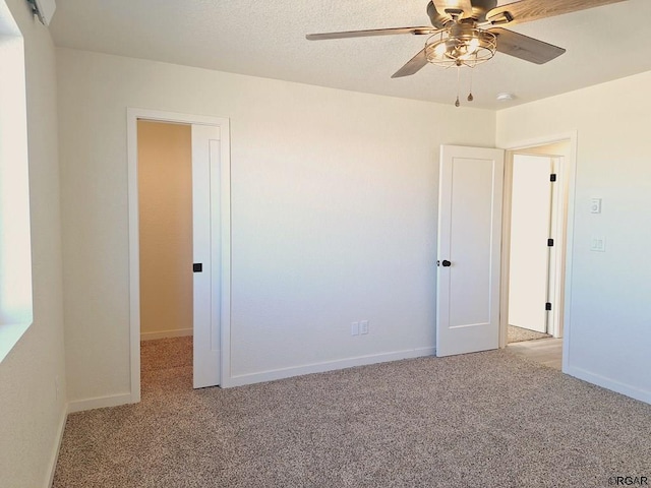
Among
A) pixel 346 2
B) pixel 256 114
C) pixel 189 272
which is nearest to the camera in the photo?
pixel 346 2

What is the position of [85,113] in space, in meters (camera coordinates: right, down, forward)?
(-1.58, -0.86, 2.79)

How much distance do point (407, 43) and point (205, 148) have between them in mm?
1582

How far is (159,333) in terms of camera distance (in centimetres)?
466

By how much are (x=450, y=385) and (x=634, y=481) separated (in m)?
1.33

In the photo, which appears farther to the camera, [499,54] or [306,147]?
[306,147]

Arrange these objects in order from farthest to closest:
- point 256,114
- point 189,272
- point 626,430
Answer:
point 189,272, point 256,114, point 626,430

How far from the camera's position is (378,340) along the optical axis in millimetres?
3871

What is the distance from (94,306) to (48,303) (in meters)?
0.67

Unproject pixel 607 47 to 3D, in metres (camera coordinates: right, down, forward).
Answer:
(1.74, -1.22, 2.62)

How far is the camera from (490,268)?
4.25 m

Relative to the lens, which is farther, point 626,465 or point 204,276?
point 204,276

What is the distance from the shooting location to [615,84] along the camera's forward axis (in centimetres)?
326

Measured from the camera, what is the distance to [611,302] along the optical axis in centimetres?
332

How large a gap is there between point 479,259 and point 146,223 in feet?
11.5

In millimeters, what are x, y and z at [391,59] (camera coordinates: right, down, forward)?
(442, -1244, 2852)

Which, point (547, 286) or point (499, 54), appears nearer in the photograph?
point (499, 54)

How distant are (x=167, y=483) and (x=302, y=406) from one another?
1.06m

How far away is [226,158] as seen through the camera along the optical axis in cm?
318

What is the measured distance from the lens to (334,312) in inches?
144

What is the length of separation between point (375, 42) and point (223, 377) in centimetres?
260

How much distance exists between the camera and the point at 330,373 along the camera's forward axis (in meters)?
3.57

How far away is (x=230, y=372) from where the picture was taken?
10.8ft
